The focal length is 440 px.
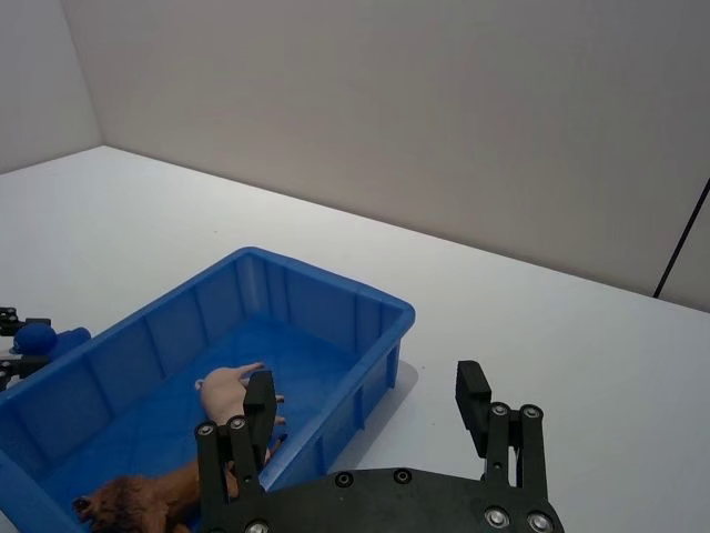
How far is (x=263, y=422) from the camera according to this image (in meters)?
0.153

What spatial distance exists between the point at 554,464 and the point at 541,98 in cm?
33.9

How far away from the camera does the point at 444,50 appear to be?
46.4 cm

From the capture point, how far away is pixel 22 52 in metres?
0.727

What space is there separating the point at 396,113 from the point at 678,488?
0.439m

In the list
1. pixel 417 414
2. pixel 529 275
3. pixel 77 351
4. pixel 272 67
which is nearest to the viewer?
pixel 77 351

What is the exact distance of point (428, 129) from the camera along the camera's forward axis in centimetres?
51.4

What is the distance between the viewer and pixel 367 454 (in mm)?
307

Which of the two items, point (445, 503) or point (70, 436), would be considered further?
point (70, 436)

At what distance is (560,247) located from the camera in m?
0.495

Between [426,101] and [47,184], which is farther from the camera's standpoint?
[47,184]

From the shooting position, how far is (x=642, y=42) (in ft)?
1.229

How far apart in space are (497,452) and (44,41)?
95.2 centimetres

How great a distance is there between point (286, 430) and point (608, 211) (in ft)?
1.260

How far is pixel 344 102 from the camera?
1.825 feet

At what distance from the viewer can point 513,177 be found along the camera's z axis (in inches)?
19.18

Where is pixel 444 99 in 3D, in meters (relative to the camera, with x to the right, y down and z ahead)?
(0.103, -0.188, 0.488)

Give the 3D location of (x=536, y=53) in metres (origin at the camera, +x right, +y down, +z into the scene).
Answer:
(0.178, -0.207, 0.420)

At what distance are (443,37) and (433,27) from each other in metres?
0.015

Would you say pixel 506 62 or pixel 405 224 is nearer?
pixel 506 62

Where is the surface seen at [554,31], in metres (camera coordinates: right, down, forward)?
(0.189, -0.220, 0.405)

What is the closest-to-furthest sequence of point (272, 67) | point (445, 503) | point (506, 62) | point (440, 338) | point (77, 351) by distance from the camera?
point (445, 503) → point (77, 351) → point (440, 338) → point (506, 62) → point (272, 67)

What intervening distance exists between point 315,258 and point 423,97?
0.224 meters
